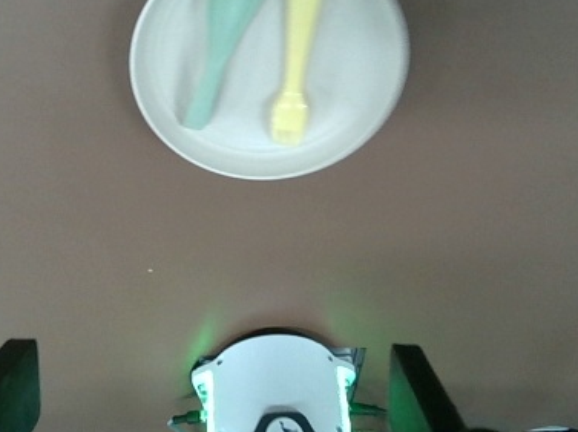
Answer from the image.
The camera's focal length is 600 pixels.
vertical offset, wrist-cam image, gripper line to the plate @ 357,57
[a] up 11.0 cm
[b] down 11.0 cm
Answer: a
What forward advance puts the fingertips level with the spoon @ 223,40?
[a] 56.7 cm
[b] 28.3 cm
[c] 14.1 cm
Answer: b
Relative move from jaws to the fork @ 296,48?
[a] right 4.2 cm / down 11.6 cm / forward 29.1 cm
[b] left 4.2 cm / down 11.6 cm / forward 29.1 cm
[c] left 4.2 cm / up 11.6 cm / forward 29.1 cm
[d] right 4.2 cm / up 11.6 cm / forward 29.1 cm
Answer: d
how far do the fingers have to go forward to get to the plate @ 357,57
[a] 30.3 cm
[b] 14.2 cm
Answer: a
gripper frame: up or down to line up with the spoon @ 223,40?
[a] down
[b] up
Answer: b
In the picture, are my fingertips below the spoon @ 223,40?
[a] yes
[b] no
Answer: a
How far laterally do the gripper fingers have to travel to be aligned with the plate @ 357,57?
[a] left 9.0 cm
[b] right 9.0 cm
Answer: b
